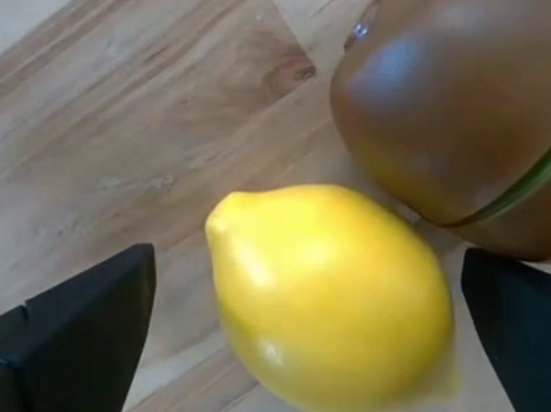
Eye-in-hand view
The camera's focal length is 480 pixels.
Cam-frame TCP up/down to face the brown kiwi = Up
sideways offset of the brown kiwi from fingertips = 30 mm right
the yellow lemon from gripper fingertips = 26 mm
